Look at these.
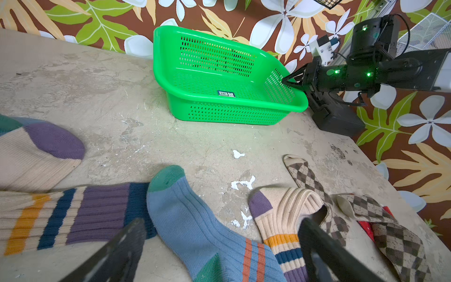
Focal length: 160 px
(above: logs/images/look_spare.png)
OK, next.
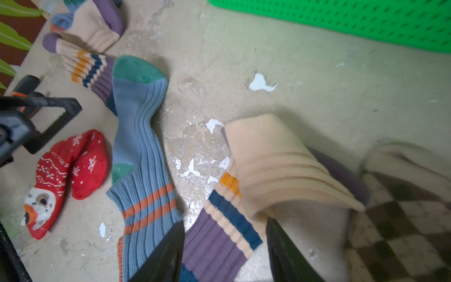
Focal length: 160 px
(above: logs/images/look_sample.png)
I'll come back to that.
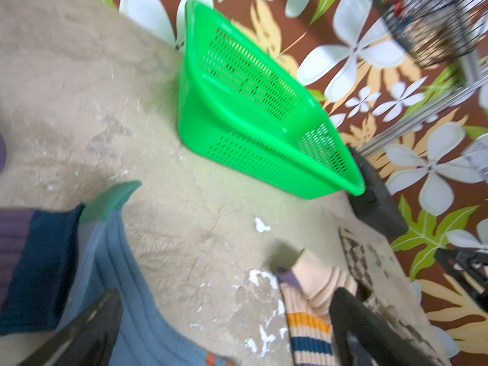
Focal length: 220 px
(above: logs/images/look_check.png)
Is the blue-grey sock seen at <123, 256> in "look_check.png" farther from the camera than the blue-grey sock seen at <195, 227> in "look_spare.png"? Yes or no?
No

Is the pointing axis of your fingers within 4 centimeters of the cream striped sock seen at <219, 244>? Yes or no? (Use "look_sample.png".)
No

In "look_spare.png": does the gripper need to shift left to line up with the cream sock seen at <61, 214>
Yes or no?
Yes

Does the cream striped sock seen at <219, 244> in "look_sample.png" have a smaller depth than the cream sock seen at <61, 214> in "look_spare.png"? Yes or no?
Yes

